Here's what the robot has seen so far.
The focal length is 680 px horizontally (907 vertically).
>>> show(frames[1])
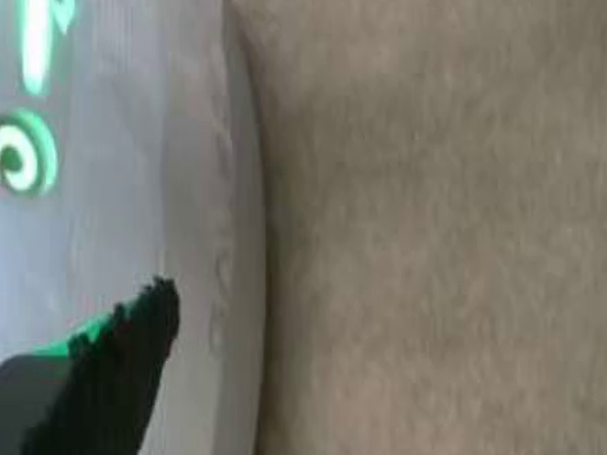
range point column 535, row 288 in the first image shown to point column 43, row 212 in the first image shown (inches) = 9
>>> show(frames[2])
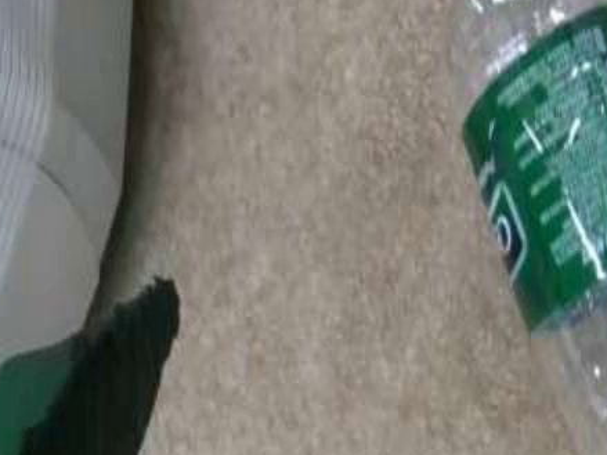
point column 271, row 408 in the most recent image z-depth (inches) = 12
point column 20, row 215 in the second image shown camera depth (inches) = 12
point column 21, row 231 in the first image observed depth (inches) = 12
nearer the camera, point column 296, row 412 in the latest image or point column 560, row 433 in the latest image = point column 560, row 433 in the latest image
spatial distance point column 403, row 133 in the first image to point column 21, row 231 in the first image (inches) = 9
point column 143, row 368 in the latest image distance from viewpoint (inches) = 5
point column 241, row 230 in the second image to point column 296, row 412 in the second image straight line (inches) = 3
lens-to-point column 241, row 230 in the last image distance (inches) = 13
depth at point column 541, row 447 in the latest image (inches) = 9
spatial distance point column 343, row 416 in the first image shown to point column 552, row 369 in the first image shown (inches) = 5
